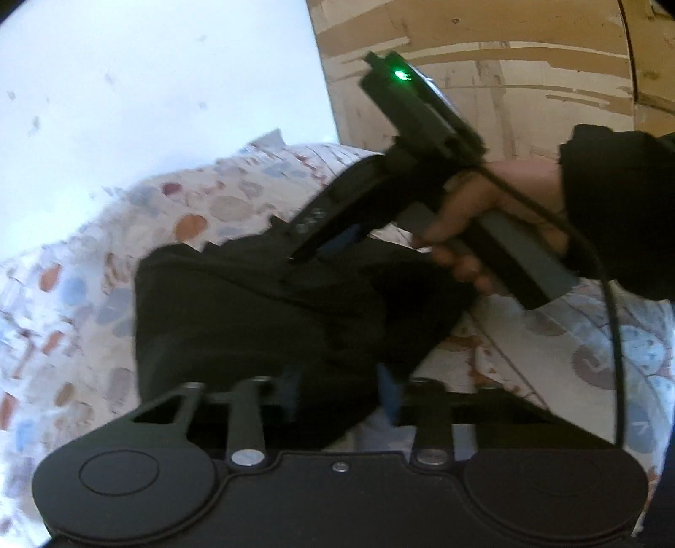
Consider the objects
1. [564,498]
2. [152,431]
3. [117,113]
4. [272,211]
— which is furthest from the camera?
[117,113]

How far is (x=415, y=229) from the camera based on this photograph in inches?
7.80

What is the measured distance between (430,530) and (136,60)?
1.60m

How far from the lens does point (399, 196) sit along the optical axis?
182mm

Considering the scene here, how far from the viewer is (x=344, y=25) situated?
1.00 m

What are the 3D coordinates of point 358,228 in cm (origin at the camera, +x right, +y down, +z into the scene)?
(1.1, -4.1, 20.4)

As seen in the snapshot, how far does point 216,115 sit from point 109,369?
1.29 m

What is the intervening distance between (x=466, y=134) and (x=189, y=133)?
138.6 cm

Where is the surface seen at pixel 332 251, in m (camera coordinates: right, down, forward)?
(-0.006, -0.028, 0.220)

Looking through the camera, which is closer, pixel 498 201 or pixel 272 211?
pixel 498 201

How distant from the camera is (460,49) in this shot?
68.1 cm

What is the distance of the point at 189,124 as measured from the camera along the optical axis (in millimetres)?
1133

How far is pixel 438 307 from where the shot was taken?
8.72 inches

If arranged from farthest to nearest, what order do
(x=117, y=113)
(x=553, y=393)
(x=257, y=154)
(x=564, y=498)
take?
(x=117, y=113) > (x=257, y=154) > (x=553, y=393) > (x=564, y=498)

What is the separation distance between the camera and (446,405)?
0.09 metres

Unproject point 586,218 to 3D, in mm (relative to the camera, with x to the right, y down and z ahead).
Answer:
(134, -40, 132)

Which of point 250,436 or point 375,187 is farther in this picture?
point 375,187

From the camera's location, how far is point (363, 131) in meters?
1.31

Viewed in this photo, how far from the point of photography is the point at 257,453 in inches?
2.41

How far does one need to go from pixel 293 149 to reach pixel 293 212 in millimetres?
291

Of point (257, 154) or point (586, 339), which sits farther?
point (257, 154)

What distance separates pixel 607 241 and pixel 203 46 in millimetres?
1571

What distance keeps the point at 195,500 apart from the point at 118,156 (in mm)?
1488
